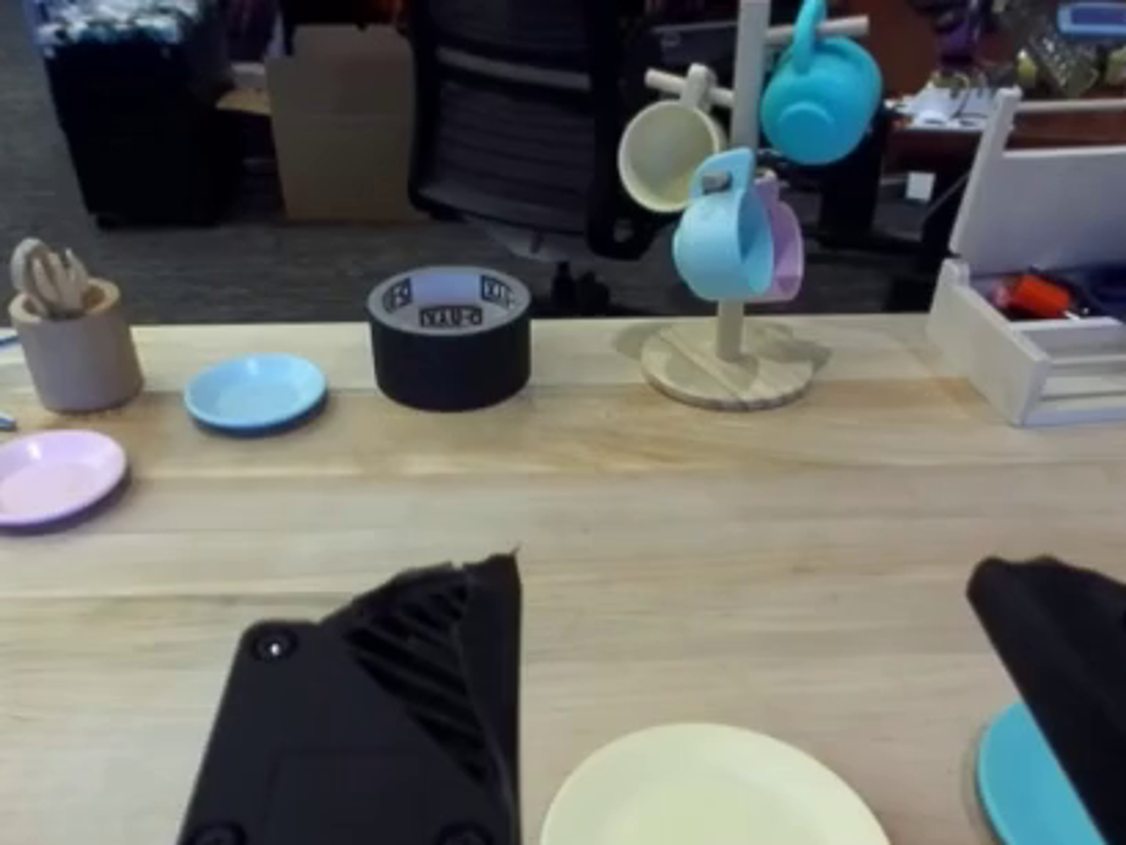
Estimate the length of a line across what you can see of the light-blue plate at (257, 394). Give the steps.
True span ~ 8.0 cm
Edge pixels: (185, 392), (326, 392)
Span in the image = 326 - 185 = 141 px
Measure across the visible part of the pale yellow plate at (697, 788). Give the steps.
True span ~ 10.1 cm
Edge pixels: (560, 791), (852, 791)
Span in the image = 852 - 560 = 292 px
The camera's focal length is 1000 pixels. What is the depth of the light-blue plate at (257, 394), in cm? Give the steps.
Distance from the camera = focal length * true span / span in the image = 1000 * 8.0 / 141 = 56.7 cm
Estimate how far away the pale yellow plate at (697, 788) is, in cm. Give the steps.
Distance from the camera = focal length * true span / span in the image = 1000 * 10.1 / 292 = 34.6 cm
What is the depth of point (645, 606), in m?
0.434
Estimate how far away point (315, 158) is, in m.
3.065
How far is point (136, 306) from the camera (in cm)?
270.8
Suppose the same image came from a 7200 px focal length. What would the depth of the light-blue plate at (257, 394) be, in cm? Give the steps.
Distance from the camera = focal length * true span / span in the image = 7200 * 8.0 / 141 = 408.5 cm
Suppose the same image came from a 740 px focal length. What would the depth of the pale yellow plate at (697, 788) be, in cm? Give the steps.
Distance from the camera = focal length * true span / span in the image = 740 * 10.1 / 292 = 25.6 cm
